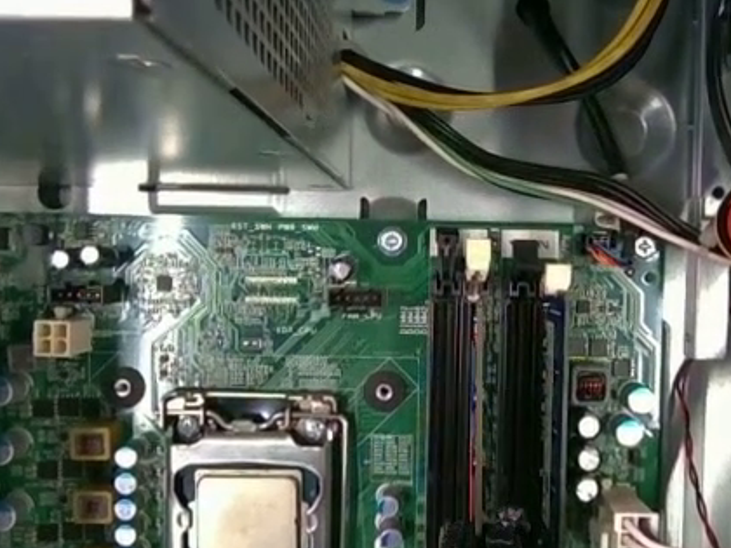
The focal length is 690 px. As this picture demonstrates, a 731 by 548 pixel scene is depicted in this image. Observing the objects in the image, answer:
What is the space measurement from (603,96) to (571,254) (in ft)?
0.166

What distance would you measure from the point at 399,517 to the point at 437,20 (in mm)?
147

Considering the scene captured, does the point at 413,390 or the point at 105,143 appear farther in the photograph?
the point at 413,390

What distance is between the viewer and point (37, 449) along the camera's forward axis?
0.208 m

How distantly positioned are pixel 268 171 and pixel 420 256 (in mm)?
53

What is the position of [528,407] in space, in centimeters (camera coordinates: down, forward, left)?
(3.7, 18.6, -4.5)

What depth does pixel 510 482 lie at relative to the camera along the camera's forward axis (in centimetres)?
18.7

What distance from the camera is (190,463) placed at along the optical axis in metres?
0.200

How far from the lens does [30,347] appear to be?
207 millimetres

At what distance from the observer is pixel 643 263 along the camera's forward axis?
0.191 metres

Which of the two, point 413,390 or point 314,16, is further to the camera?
point 413,390

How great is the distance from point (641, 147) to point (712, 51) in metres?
0.061

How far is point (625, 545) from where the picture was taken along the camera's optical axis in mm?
170

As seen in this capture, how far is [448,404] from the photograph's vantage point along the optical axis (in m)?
0.191

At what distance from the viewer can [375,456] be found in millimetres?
199

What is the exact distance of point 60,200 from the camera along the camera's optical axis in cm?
21.1

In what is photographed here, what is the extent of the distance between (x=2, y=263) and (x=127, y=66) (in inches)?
6.18

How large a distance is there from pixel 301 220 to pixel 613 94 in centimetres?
10.0

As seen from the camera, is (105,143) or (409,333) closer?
(105,143)

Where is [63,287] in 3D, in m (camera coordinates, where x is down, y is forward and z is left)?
(0.004, 0.206, 0.086)

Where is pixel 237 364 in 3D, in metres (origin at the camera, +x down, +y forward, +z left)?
(0.026, 0.202, 0.036)
